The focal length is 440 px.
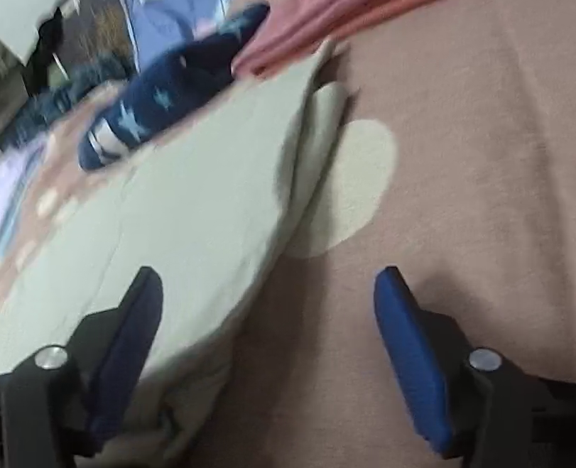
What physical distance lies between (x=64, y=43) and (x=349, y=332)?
1.631m

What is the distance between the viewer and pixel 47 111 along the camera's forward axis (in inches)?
48.34

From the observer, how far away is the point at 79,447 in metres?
0.069

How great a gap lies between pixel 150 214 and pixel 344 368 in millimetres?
222

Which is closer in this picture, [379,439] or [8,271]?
[379,439]

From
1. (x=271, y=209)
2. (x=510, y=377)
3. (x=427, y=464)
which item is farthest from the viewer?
(x=271, y=209)

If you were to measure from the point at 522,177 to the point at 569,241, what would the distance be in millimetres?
30

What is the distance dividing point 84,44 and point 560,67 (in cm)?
155.0

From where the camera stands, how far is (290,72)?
27.1cm

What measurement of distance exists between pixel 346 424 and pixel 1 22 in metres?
2.256

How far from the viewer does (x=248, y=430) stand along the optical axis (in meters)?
0.142

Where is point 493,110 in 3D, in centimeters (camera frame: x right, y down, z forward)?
(7.6, -4.3, 14.3)

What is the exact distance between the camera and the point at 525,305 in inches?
3.89

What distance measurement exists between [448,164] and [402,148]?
0.028 meters

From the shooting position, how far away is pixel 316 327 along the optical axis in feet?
0.497

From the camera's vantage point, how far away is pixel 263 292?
18.0cm

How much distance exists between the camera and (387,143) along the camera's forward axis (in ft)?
0.591

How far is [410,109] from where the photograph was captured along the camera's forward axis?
0.181 metres

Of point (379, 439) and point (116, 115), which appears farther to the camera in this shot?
point (116, 115)

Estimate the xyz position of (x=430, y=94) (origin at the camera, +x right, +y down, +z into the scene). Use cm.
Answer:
(6.3, -5.9, 17.8)

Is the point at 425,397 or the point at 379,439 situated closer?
the point at 425,397

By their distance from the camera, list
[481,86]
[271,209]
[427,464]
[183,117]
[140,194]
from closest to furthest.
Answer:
[427,464], [481,86], [271,209], [140,194], [183,117]

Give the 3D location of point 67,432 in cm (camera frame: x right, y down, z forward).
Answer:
(-3.8, 3.8, 6.6)
